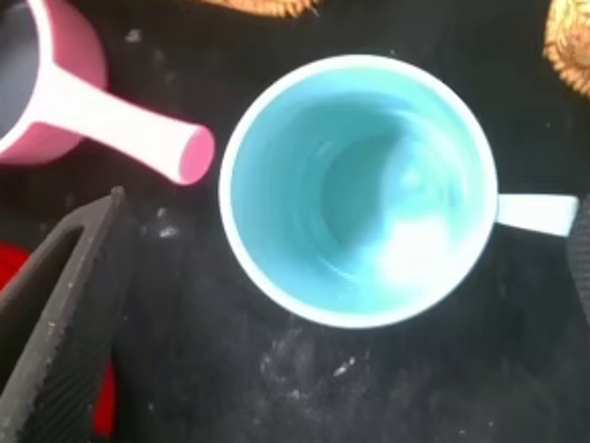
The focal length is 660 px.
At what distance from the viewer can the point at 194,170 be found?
23.8cm

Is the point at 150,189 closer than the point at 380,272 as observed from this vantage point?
No

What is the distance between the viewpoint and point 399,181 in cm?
27.6

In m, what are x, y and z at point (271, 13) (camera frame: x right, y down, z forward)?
(-0.010, -0.089, 0.286)

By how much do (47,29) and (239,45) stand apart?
0.081 m

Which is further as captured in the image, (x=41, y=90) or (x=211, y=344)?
(x=211, y=344)

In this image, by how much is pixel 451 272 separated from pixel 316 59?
0.449 feet

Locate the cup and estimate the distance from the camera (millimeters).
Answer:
(362, 187), 279 millimeters

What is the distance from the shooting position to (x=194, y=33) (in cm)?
30.0

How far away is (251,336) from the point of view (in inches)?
11.69

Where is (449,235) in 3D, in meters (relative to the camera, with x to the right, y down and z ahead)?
(0.063, 0.006, 0.268)

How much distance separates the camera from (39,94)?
0.845 ft

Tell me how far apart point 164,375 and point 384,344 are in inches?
4.12

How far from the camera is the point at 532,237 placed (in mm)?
269

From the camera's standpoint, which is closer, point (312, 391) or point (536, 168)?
point (536, 168)

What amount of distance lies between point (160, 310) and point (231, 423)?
62 mm

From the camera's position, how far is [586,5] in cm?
19.9

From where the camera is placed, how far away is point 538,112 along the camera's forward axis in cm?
26.7
